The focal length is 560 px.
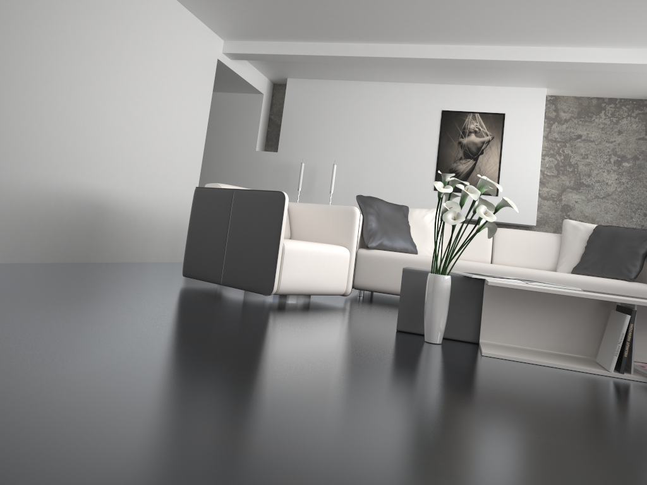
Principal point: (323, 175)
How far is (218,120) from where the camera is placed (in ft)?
25.1

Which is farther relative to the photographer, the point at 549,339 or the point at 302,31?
the point at 302,31

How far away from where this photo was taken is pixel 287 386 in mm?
1502

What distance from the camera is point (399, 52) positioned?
5731 millimetres

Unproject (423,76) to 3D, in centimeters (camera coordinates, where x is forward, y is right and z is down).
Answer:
(670, 120, -119)

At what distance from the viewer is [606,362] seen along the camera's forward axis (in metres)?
2.32

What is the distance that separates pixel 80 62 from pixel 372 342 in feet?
10.3

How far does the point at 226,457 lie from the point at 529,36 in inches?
196

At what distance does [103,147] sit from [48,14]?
111 cm

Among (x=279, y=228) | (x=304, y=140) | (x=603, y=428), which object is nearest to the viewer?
(x=603, y=428)

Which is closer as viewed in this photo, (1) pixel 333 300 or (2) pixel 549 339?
(2) pixel 549 339

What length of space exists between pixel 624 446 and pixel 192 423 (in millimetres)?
1024

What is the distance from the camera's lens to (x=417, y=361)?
2.07m

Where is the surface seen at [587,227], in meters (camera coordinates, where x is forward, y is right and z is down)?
(4.58, 2.18, 0.42)

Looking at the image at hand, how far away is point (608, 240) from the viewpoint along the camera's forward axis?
4.31 metres

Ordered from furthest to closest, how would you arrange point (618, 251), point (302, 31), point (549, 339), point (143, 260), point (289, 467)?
point (302, 31) → point (143, 260) → point (618, 251) → point (549, 339) → point (289, 467)

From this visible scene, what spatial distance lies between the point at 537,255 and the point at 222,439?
4.07m

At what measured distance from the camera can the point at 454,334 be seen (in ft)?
8.88

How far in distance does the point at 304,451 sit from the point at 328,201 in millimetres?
6025

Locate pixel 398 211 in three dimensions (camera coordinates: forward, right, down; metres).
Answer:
(4.74, 0.64, 0.31)

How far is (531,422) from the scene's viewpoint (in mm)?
1441

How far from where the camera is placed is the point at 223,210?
11.7ft

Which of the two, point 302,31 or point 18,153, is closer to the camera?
point 18,153
